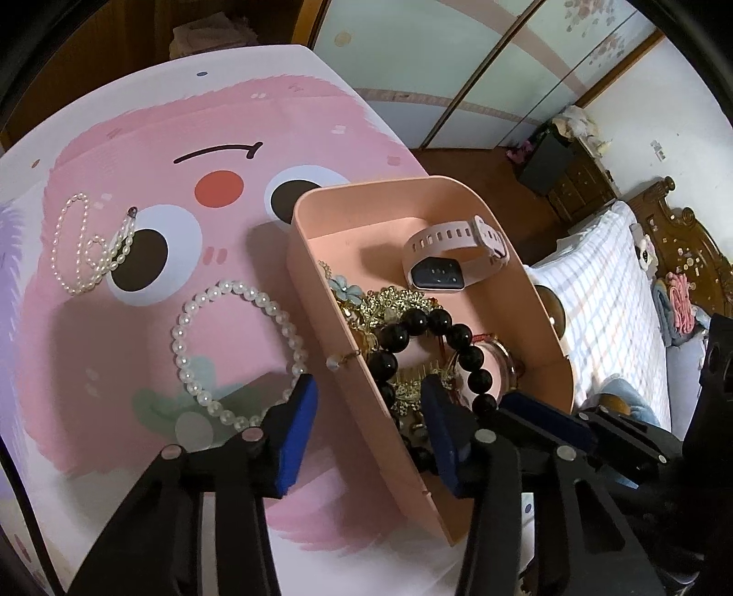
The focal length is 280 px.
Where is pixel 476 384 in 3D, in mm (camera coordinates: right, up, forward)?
(65, -43, 151)

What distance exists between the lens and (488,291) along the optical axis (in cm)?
18.7

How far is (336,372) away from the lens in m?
0.138

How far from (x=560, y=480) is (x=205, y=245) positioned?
191 millimetres

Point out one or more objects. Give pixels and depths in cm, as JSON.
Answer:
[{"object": "pink tray", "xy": [316, 275], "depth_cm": 11.3}]

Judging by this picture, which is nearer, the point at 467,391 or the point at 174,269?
the point at 174,269

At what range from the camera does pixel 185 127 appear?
160mm

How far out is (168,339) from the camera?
0.395 ft

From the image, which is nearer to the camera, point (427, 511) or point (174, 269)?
point (427, 511)

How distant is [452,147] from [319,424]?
1717mm

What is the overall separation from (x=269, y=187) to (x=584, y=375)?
26.77 inches

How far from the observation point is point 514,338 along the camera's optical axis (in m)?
0.180

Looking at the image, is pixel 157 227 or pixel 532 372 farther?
pixel 532 372

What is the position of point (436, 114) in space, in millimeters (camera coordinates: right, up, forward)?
(332, 905, 1038)

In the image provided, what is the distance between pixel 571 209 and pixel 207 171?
2.241 meters

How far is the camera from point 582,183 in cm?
138.6

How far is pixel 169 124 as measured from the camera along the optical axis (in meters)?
0.156

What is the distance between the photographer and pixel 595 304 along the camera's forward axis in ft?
2.022
